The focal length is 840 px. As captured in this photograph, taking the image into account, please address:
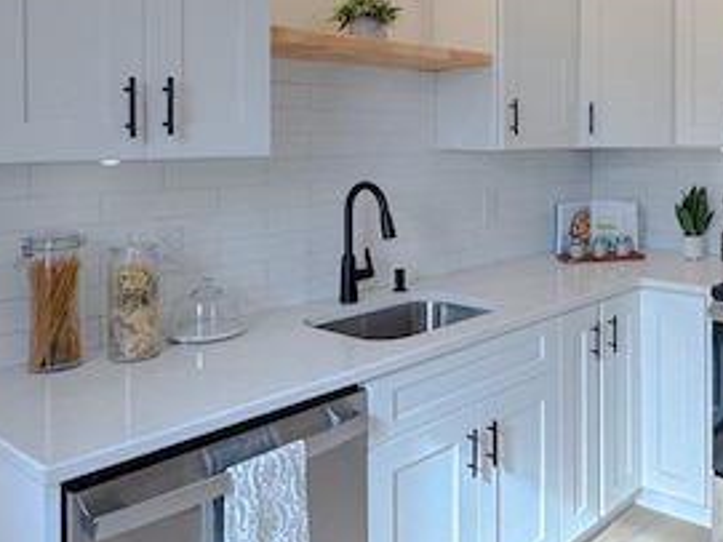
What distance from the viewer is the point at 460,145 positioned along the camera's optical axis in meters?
3.11

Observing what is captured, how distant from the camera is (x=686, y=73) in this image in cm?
316

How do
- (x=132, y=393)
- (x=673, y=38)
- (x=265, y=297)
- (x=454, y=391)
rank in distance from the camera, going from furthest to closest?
(x=673, y=38)
(x=265, y=297)
(x=454, y=391)
(x=132, y=393)

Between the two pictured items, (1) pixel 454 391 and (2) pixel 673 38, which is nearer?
(1) pixel 454 391

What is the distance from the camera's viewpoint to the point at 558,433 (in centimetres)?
268

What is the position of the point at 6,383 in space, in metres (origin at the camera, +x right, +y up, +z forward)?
(-0.75, -0.25, 2.07)

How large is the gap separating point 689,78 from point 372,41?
4.65ft

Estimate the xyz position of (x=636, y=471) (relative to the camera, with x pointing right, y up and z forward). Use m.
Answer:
(1.07, -0.78, 3.12)

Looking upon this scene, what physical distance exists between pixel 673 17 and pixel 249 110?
1.89m

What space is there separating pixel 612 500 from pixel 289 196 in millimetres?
1587

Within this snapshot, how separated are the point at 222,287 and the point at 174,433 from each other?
94 cm

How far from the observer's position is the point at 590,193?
3888 mm

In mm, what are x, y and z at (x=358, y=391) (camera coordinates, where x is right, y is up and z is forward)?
(7, -282, 2022)

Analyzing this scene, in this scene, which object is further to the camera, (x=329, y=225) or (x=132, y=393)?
(x=329, y=225)

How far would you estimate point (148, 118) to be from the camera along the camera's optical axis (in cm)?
205

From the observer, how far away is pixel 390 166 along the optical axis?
3008 millimetres

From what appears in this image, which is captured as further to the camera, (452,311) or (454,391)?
(452,311)

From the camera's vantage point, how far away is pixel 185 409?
5.84 feet

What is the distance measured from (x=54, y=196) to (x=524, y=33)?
1676 mm

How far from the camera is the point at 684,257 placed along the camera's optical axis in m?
3.44

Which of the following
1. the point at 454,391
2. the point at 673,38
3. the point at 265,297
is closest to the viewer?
the point at 454,391

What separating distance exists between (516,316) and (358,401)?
0.68 m

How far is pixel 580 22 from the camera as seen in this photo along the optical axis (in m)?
3.25
